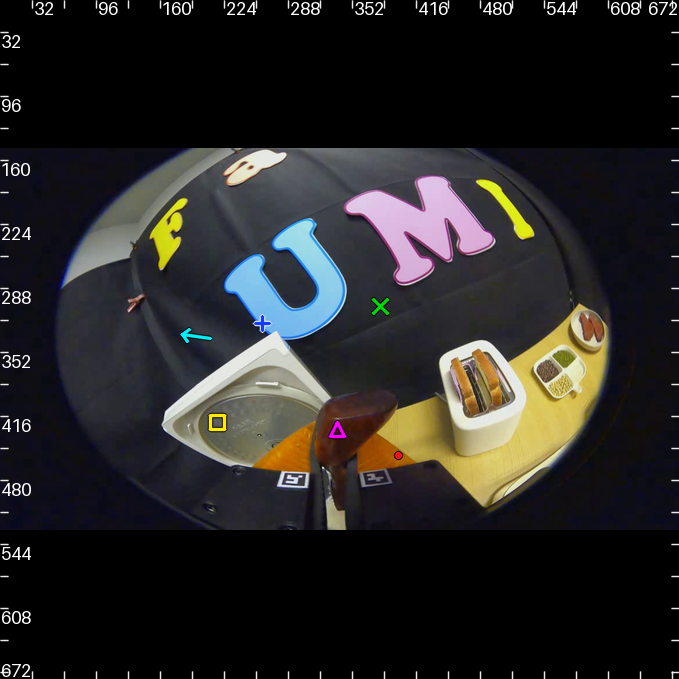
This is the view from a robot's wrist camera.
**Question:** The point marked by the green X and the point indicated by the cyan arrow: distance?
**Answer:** 24.5 in

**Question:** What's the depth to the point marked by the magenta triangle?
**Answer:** 2.7 in

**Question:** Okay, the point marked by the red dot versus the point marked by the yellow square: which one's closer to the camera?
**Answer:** the point marked by the red dot

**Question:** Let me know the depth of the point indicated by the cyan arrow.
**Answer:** 17.8 in

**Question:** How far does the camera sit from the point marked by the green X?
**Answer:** 17.5 in

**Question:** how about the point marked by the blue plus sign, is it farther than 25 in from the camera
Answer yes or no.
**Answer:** no

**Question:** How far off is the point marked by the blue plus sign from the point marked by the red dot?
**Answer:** 19.1 in

